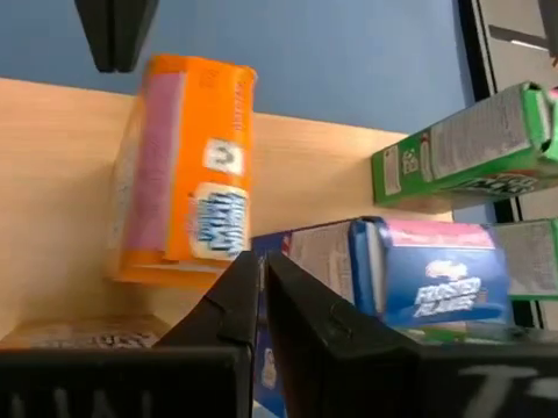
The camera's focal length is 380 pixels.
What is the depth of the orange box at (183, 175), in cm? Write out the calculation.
Physical span ~ 7.1 cm
Endpoints: (176, 285), (192, 57)
Span in pixels = sqrt((192 - 176)**2 + (285 - 57)**2) = 229 px
Depth = focal length * physical span / span in pixels = 380 * 7.1 / 229 = 11.8 cm
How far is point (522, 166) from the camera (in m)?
0.202
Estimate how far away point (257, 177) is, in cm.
26.2
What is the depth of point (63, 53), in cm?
27.5
